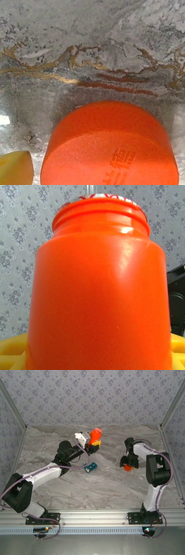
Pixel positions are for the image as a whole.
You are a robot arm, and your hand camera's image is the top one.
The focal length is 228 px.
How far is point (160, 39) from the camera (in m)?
0.078
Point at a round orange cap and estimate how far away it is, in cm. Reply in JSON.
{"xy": [109, 158], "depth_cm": 7.6}
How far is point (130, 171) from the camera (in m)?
0.079
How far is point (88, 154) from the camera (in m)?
0.076
